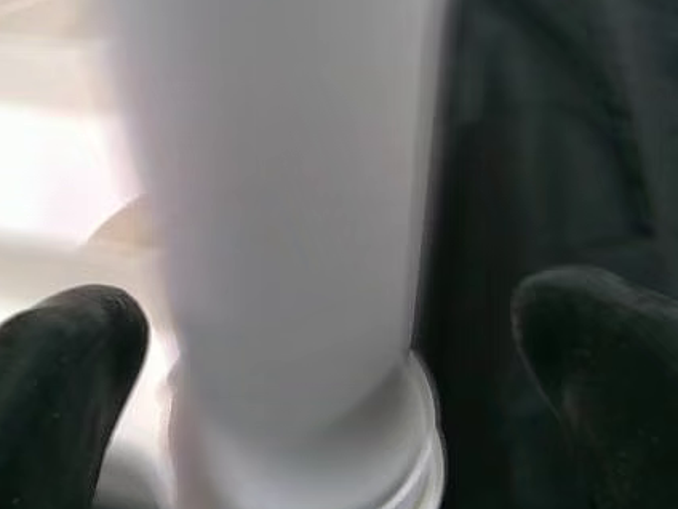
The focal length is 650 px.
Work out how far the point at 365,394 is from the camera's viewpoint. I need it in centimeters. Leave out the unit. 10.3
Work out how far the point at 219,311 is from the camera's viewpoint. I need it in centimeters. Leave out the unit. 8.9
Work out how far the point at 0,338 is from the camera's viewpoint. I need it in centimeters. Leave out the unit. 7.1
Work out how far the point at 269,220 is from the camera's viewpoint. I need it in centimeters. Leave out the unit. 7.8
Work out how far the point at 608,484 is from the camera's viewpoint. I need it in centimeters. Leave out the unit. 7.8
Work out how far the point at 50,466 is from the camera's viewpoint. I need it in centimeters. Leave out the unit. 6.5
